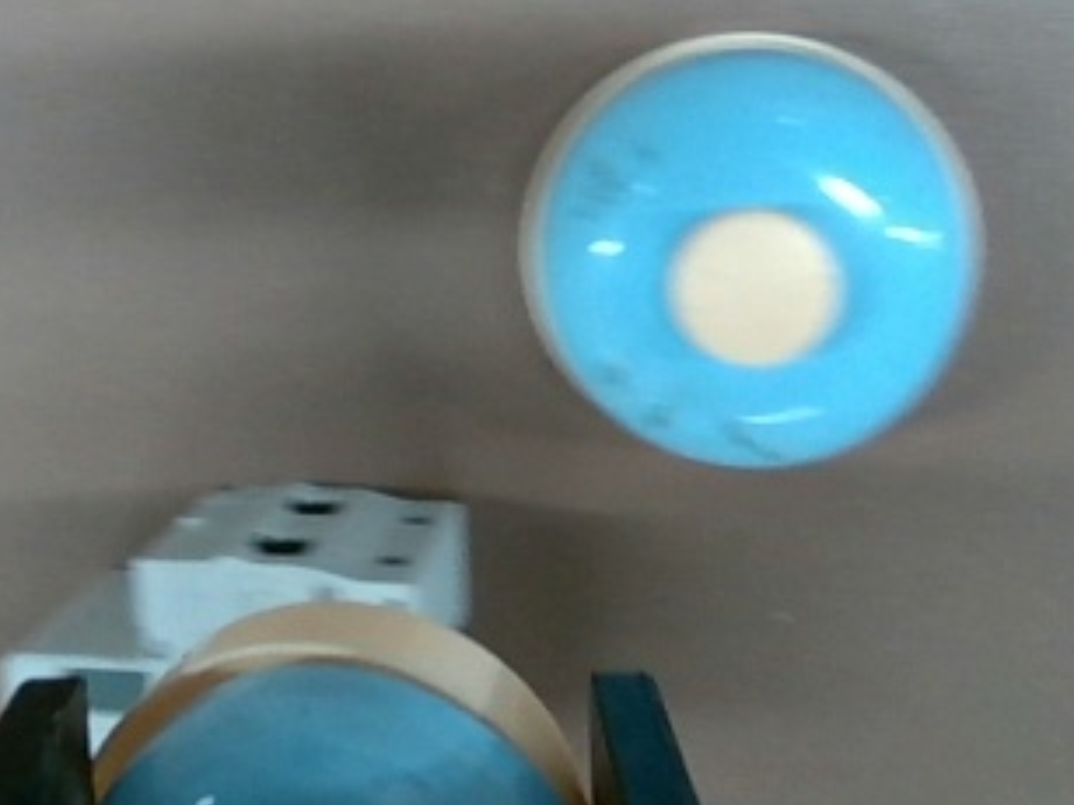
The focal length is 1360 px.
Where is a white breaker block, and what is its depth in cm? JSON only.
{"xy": [243, 551], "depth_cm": 20.2}
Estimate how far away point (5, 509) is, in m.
0.243
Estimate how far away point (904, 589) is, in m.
0.212
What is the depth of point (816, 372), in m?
0.174
